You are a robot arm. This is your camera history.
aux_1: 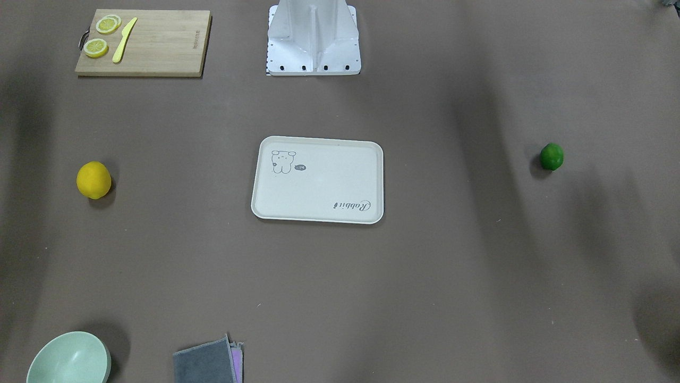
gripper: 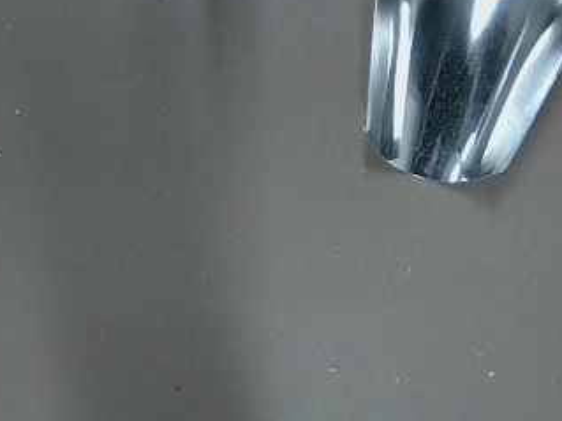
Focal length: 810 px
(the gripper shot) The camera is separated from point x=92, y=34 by 407mm.
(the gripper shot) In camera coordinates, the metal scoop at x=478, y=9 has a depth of 372mm.
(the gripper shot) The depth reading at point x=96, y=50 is 407mm.
